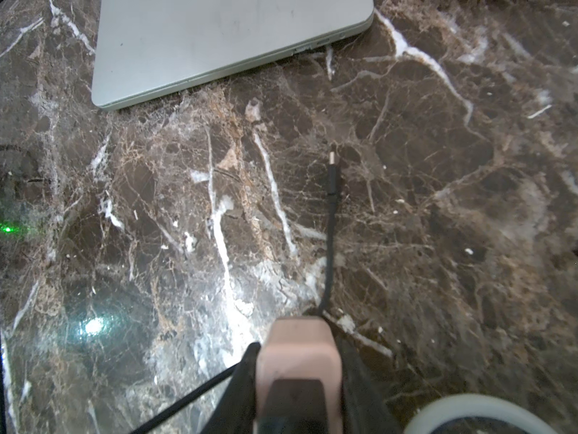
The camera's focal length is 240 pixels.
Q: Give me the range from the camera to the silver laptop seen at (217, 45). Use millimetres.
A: 171 mm
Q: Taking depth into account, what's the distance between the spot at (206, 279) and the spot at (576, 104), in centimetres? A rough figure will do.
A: 22 cm
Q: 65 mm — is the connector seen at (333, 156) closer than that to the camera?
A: no
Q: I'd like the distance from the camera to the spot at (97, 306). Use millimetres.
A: 169 mm
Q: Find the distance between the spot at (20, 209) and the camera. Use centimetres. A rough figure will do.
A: 21 cm
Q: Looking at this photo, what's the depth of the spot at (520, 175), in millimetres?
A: 119 mm
